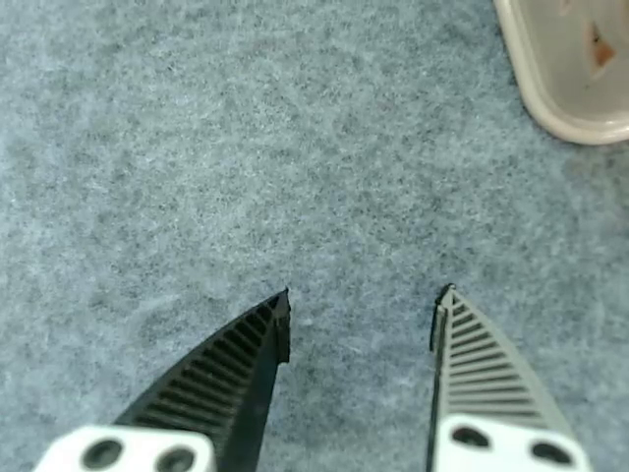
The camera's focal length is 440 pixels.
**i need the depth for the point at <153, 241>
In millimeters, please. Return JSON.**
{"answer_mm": 138}

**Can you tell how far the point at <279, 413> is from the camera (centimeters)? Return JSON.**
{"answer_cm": 12.5}

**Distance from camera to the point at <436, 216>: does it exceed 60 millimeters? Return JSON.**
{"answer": true}

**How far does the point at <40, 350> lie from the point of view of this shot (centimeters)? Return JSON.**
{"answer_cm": 14.1}

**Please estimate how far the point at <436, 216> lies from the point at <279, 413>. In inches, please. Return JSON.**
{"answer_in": 2.8}

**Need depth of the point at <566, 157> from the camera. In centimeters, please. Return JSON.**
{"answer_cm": 12.0}

